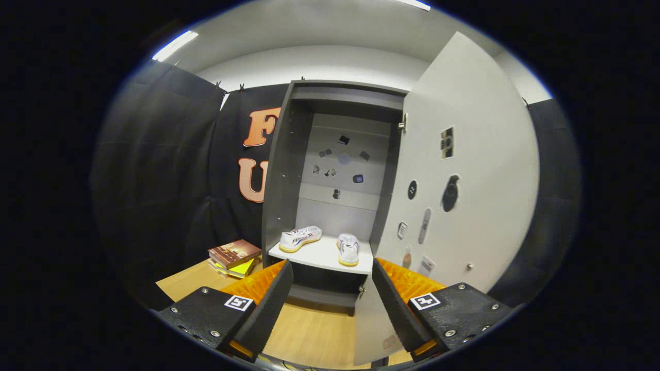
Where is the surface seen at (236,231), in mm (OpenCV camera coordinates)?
(-654, 297, 965)

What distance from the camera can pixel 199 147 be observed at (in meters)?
0.859

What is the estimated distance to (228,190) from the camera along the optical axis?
95.1cm

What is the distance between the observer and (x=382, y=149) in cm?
66.8

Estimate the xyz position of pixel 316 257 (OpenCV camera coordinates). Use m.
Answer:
(-0.055, 0.231, 0.482)

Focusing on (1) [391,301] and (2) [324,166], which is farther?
(2) [324,166]

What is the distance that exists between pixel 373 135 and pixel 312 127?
10.57 inches

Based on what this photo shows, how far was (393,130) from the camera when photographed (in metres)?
0.601

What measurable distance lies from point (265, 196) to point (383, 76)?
119.8 centimetres

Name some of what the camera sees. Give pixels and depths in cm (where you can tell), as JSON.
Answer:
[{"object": "door", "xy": [474, 170]}, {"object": "wooden bench", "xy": [310, 335]}, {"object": "pale shelf", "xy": [322, 256], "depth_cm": 49.9}, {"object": "cabinet", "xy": [289, 170], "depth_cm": 53.4}]

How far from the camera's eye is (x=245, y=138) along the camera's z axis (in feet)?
2.989

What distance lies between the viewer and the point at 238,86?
0.958 meters

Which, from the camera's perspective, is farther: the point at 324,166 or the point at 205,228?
the point at 205,228

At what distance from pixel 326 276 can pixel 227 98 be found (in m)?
1.505

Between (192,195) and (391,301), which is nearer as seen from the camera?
(391,301)

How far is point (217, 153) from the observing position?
0.936 m

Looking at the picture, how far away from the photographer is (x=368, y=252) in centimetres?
57.5

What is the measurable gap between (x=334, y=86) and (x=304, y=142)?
309 millimetres
